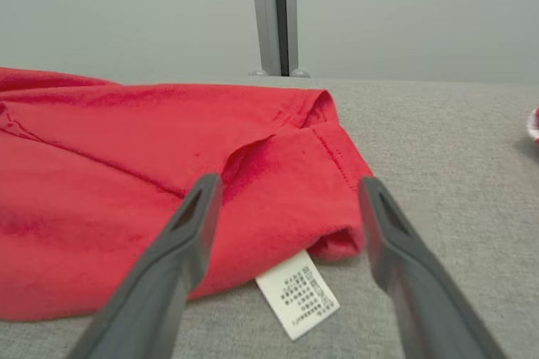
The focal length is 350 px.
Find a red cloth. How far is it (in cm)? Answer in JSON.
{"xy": [124, 156], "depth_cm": 20.6}
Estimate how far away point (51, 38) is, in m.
0.677
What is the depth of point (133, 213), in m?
0.170
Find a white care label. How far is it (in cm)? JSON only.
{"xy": [297, 294], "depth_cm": 15.0}
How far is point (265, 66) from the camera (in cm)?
66.2
